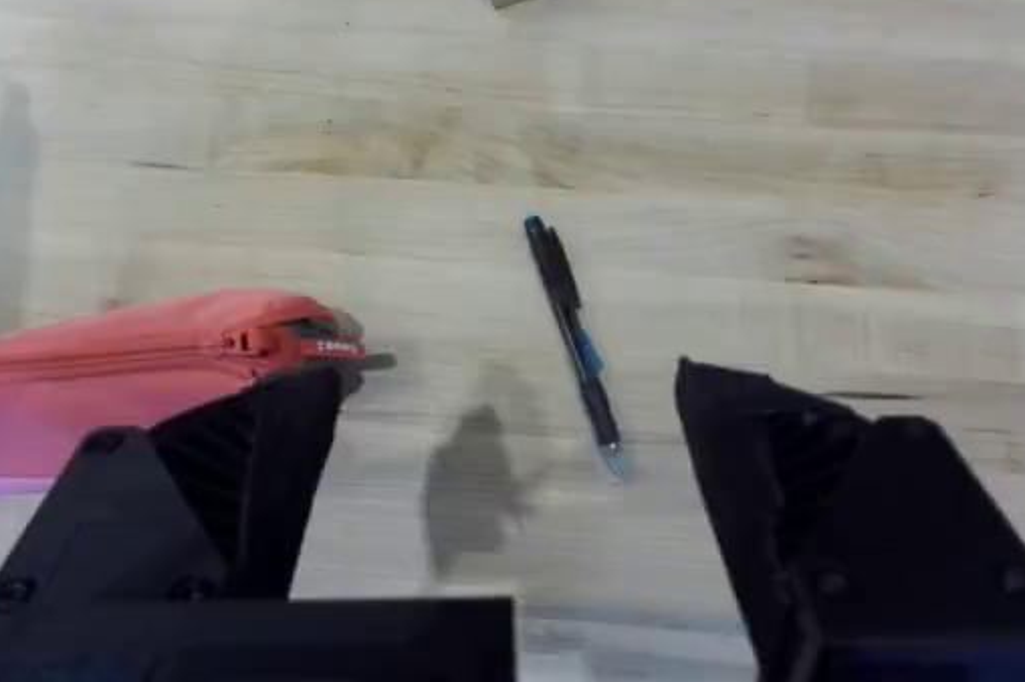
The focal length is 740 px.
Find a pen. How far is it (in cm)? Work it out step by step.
Pixel: (545, 245)
Opposite edges: (536, 216), (624, 474)
Size in pixels = sqrt((624 - 536)**2 + (474 - 216)**2) = 273 px
Actual size ~ 14.3 cm
Distance = focal length * actual size / size in pixels = 740 * 14.3 / 273 = 38.8 cm
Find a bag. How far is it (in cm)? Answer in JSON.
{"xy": [7, 396], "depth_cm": 30.8}
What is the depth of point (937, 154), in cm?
40.4
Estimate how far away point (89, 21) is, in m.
0.446
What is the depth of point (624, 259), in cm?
39.9
